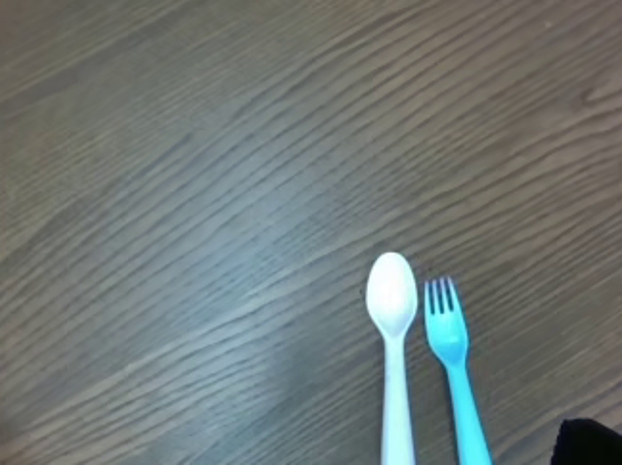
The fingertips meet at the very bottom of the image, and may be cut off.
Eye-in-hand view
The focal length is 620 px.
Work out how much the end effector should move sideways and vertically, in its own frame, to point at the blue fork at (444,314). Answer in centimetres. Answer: right 12.8 / down 14.7
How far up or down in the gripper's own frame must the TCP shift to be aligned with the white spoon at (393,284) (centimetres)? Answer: down 13.0
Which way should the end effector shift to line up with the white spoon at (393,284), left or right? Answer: right
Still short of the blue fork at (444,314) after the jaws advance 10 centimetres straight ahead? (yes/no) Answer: Yes
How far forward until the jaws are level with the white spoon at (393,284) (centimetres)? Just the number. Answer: 28.2
